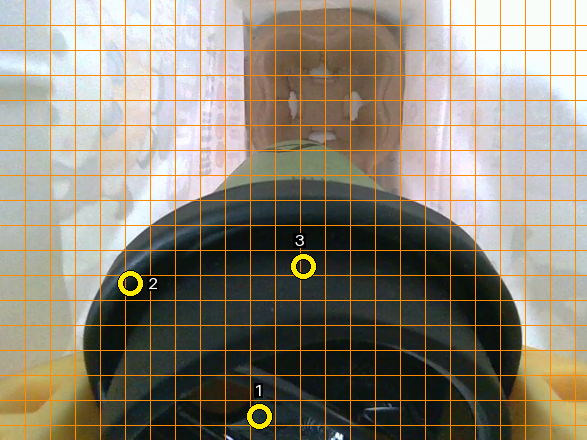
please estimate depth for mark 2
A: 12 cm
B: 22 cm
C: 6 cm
C
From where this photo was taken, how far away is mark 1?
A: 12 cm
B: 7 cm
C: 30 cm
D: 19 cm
B
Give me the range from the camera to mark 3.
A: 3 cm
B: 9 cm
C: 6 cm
C
